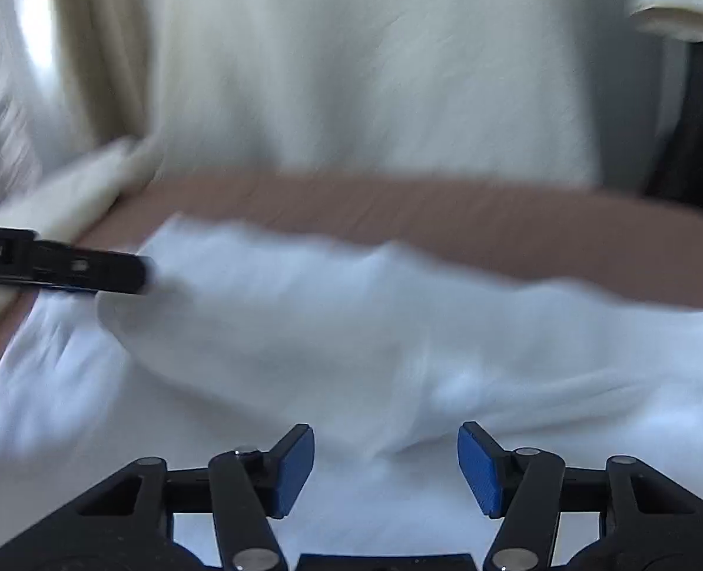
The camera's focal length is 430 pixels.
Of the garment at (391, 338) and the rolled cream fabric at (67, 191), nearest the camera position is the garment.
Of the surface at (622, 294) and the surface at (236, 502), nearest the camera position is the surface at (236, 502).
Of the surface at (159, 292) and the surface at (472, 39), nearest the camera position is the surface at (159, 292).
